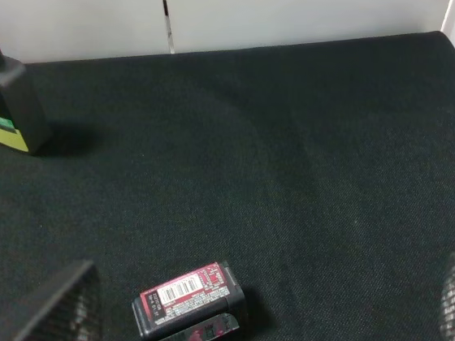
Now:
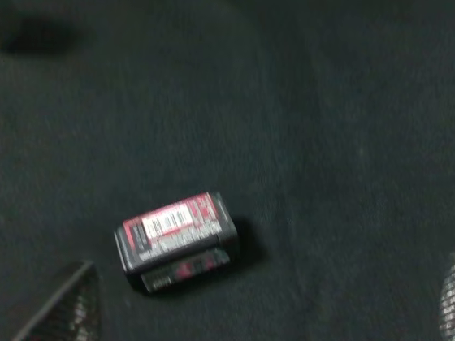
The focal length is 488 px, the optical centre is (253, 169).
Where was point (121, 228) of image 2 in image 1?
[138, 298]
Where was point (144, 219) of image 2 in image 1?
[158, 289]
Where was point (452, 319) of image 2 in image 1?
on the gripper
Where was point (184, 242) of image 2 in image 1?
[195, 306]
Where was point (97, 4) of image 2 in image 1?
[116, 112]
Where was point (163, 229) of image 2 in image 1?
[176, 295]
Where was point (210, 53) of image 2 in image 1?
[215, 146]
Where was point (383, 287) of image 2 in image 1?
out of view
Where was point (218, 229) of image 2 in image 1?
[226, 292]
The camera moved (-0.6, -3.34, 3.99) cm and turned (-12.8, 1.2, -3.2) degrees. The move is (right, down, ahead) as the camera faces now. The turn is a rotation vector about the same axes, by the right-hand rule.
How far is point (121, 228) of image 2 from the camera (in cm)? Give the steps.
Match in image 1: (138, 298)
Lens distortion: small
Corrected for the turn = (138, 298) rotated by (12.8, -1.2, 3.2) degrees = (127, 180)
Disparity in y = 180 − 228 = -48 px
Pixels from centre = 180 − 169 = 11 px
Depth = (focal length × move down − pixels from centre × move ahead) ÷ disparity = (488 × (-3.34) − 11 × 3.99) ÷ (-48) = (-1629.92 − 43.89) ÷ (-48) = -1673.81 ÷ (-48) = 34.9 cm
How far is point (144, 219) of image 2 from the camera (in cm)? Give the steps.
Match in image 1: (158, 289)
Lens distortion: small
Corrected for the turn = (158, 289) rotated by (12.8, -1.2, 3.2) degrees = (147, 172)
Disparity in y = 172 − 219 = -47 px
Pixels from centre = 172 − 169 = 3 px
Depth = (focal length × move down − pixels from centre × move ahead) ÷ disparity = (488 × (-3.34) − 3 × 3.99) ÷ (-47) = (-1629.92 − 11.97) ÷ (-47) = -1641.89 ÷ (-47) = 34.9 cm
